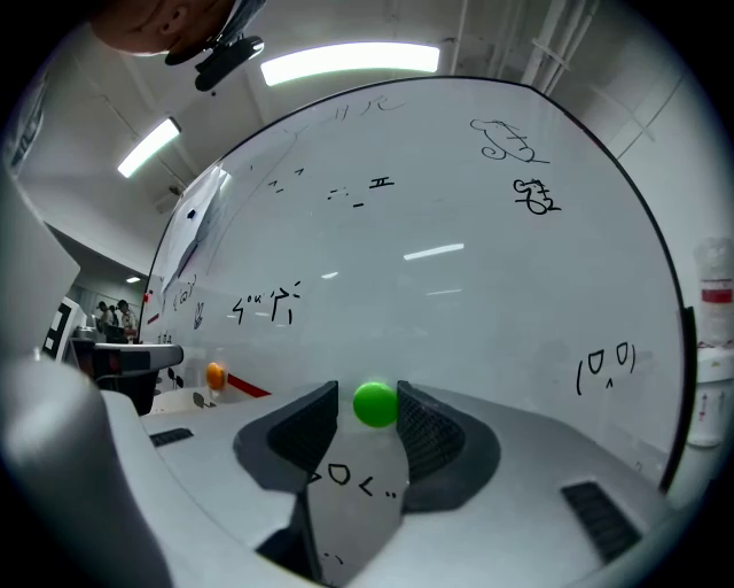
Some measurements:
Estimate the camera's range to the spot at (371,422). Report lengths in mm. 97mm
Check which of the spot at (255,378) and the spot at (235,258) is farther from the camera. the spot at (235,258)
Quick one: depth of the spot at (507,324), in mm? 94mm
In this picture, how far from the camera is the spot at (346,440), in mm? 101mm
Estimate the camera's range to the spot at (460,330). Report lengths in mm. 102mm
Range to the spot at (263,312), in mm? 148mm
